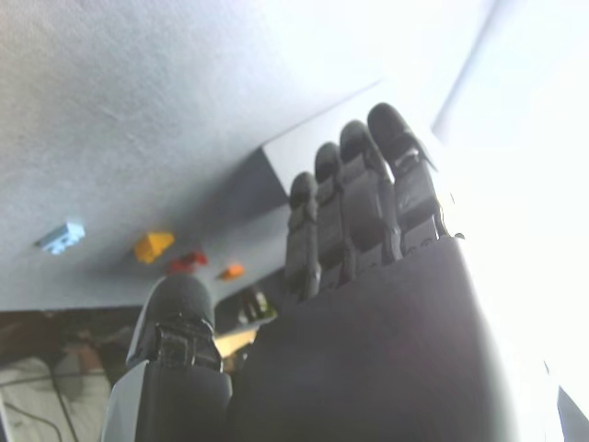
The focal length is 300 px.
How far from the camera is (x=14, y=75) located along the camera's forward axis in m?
0.137

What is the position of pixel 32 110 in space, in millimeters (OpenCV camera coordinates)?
(-150, -66, 156)

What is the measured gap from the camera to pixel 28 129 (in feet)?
0.539

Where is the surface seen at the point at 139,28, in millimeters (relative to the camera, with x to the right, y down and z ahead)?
(-86, -102, 147)

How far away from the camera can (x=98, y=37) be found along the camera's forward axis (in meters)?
0.141

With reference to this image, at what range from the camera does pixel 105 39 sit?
144 millimetres

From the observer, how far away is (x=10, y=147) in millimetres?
169

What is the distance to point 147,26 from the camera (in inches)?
5.84

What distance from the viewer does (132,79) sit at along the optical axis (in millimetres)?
170

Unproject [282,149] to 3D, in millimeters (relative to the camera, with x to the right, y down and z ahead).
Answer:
(-30, -80, 282)

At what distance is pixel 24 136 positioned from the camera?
16.7 centimetres

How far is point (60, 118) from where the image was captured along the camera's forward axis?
16.8 centimetres
